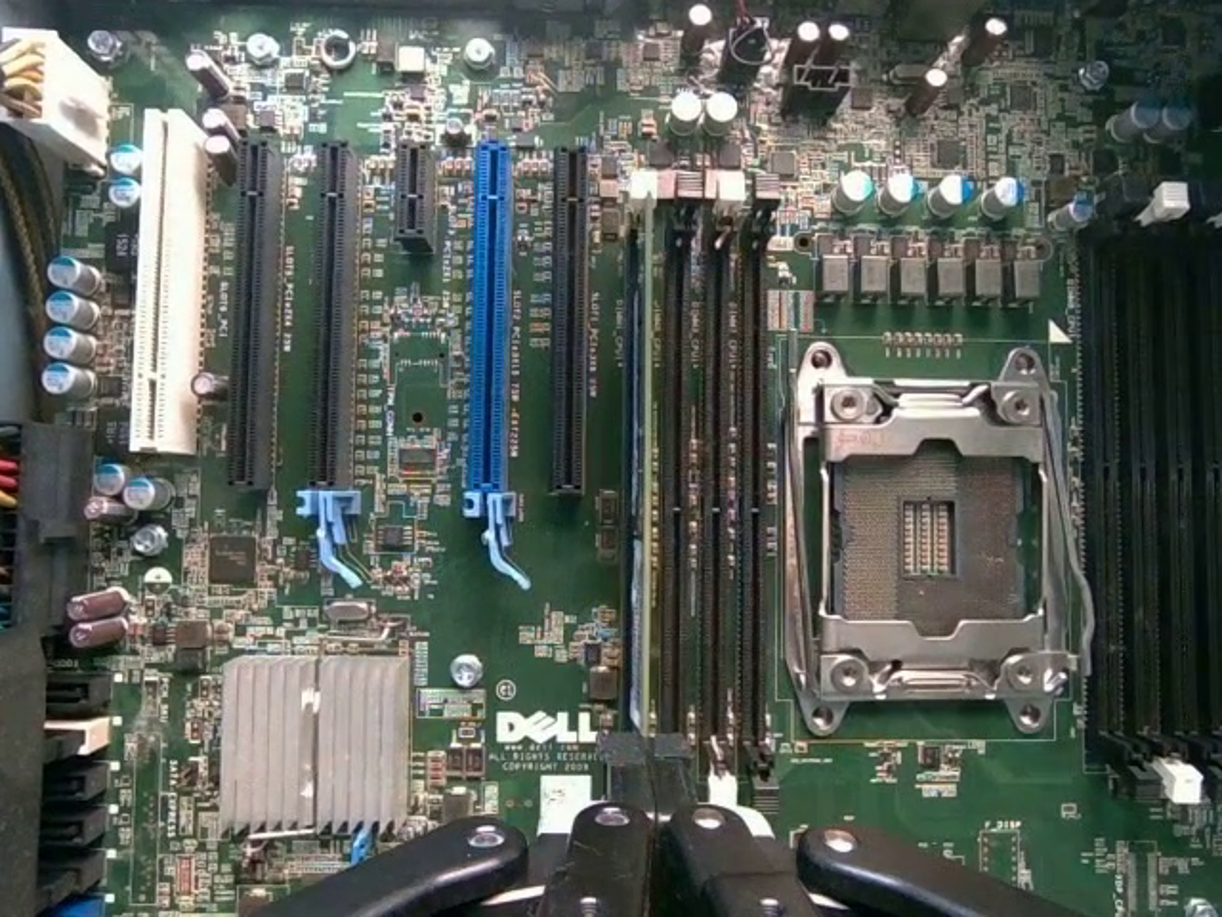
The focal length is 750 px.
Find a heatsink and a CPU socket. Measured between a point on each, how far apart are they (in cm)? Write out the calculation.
Heatsink: at (316, 730), depth ≈ 18.7 cm
CPU socket: at (930, 562), depth ≈ 19.9 cm
Difference in the image plane ≈ 16.4 cm
Depth difference = 19.9 - 18.7 = 1.2 cm
Distance = sqrt(difference in the image plane^2 + depth difference^2) = sqrt(16.4^2 + 1.2^2) = 16.4 cm
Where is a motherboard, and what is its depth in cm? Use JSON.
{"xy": [558, 390], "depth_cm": 19.6}
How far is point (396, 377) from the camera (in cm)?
20.0
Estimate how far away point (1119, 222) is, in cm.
19.3
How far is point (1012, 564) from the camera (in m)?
0.200
